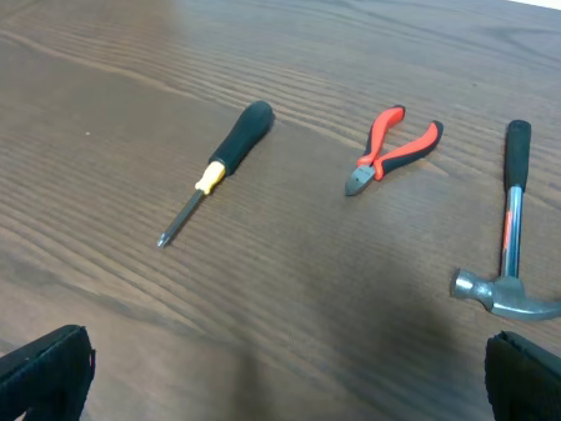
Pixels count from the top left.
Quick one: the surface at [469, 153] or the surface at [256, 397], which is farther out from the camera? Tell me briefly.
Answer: the surface at [469, 153]
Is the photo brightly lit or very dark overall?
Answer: Fairly bright, with soft shadows
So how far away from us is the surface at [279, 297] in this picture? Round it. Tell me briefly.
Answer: Close to 0.24 m.
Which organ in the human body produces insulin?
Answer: The pancreas
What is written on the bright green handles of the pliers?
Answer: The pliers' handles are red and black, not green.
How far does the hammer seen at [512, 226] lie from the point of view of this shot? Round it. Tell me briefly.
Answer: The depth is 0.26 m.
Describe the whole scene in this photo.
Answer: A few hand tools, including a screwdriver, a pair of pliers or cutters and a hammer, lie spread out on a wood-grain surface. Two black gripper tips show at the lower corners of the view.
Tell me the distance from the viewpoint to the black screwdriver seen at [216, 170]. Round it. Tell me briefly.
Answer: Close to 0.29 m.
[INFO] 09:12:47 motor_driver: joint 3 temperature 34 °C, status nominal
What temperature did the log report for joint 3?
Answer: 34 °C
